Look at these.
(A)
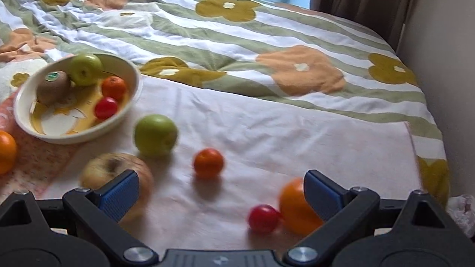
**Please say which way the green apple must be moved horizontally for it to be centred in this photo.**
Right

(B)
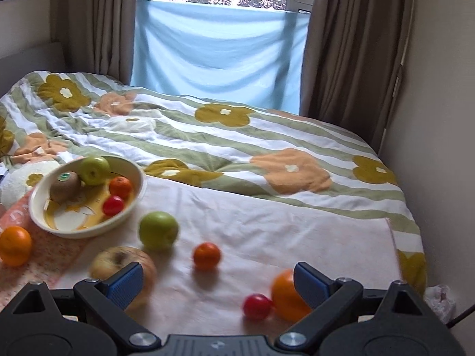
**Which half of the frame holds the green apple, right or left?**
Left

